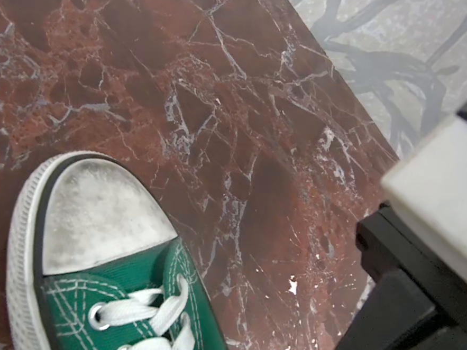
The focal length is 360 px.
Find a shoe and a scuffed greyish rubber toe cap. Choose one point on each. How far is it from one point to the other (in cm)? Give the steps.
Shoe: pixel (114, 328), depth ~ 13.8 cm
Scuffed greyish rubber toe cap: pixel (107, 220), depth ~ 15.5 cm
Gap across the image ~ 3.9 cm
Depth gap = 15.5 - 13.8 = 1.7 cm
Straight-line distance = sqrt(gap across the image**2 + depth gap**2) = sqrt(3.9**2 + 1.7**2) = 4.3 cm
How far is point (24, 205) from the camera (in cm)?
15.1
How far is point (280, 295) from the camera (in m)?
0.264
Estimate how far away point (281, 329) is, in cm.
25.0
